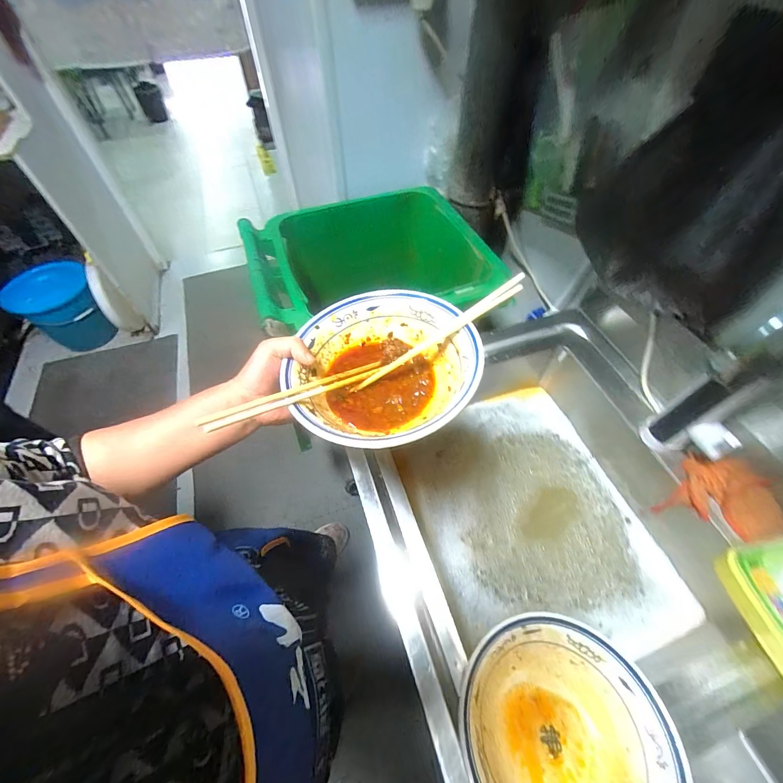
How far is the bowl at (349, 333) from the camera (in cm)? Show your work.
Endpoints: (280, 370), (484, 370)
True span ≈ 21.1 cm
Apparent span = 484 - 280 = 204 px
Focal length ≈ 350 px
Distance = focal length * true span / apparent span = 350 * 21.1 / 204 = 36.2 cm
